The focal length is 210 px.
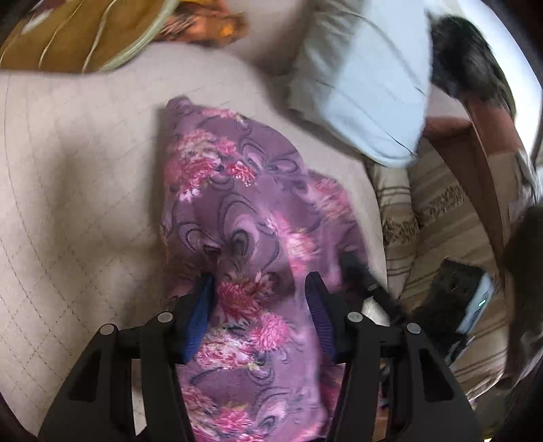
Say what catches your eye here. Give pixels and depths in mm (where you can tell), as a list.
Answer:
- light blue pillow (367,85): 228 mm
- beige quilted bed cover (68,204)

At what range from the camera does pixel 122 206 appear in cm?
14.7

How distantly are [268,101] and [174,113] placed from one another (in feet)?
0.57

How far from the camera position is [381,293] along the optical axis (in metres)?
0.15

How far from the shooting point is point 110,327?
0.06 metres

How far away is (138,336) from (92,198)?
13.1cm

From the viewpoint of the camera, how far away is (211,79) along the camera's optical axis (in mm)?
226

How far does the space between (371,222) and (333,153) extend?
171 millimetres

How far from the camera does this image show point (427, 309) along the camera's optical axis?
15.4cm

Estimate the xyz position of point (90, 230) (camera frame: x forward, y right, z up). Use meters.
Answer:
(0.127, -0.141, -0.006)

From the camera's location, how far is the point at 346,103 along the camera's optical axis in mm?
236

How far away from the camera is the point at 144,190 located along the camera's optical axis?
0.529 feet

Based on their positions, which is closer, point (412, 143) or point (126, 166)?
point (126, 166)

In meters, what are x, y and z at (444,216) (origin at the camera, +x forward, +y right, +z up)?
(0.366, 0.436, 0.016)

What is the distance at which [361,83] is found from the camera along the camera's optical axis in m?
0.22

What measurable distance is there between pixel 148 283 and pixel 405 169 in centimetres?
58.7

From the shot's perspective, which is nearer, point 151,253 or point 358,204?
point 151,253

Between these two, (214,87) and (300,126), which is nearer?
(214,87)
